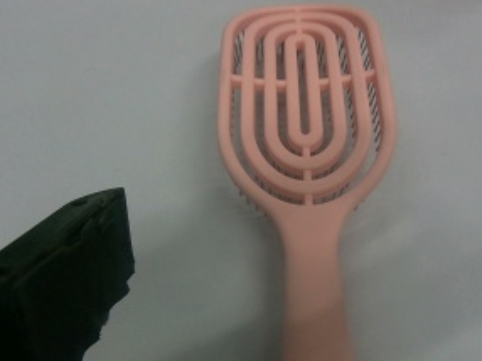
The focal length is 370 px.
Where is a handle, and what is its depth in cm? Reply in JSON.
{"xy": [317, 353], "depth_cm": 12.1}
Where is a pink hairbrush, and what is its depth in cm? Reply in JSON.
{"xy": [307, 123], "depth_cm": 15.2}
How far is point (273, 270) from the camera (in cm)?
16.0
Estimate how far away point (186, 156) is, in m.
0.184
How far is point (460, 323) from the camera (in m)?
0.147
